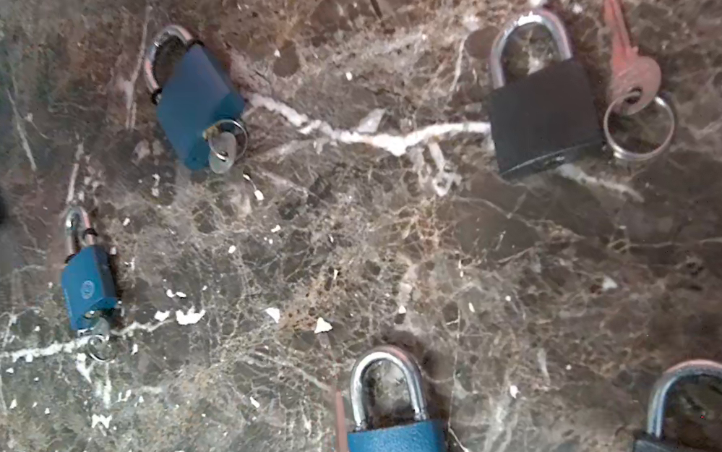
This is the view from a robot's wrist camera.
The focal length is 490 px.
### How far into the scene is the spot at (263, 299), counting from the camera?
226 mm

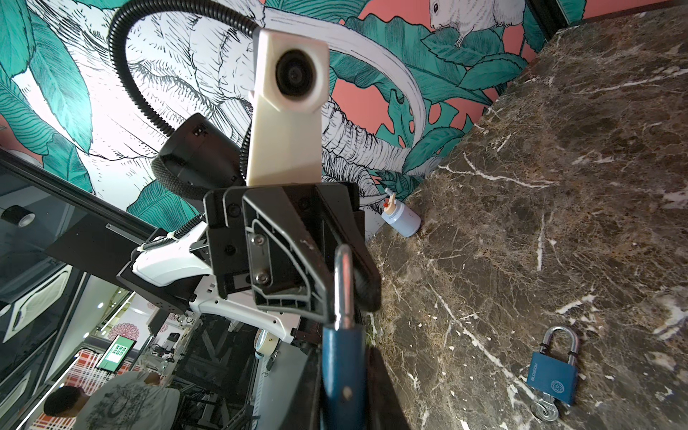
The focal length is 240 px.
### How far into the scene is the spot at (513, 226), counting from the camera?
380 mm

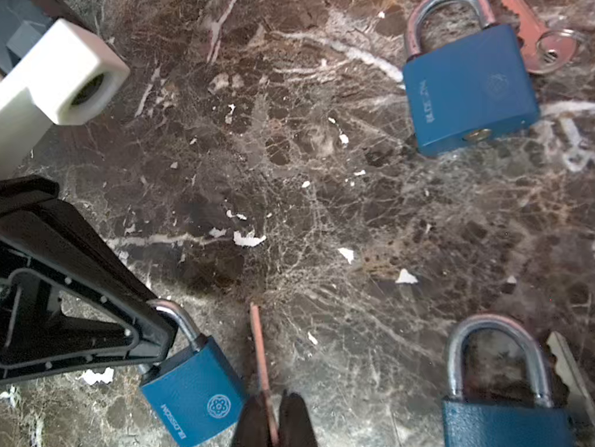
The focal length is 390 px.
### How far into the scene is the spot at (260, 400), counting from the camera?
92 mm

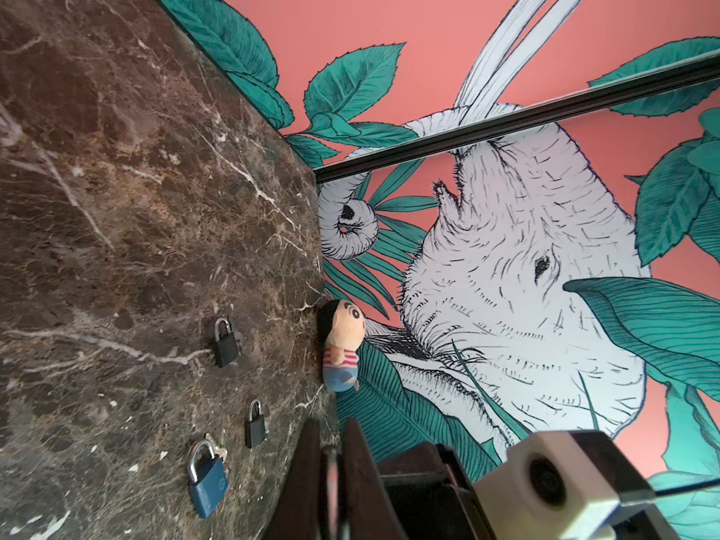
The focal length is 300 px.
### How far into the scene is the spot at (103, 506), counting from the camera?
209 mm

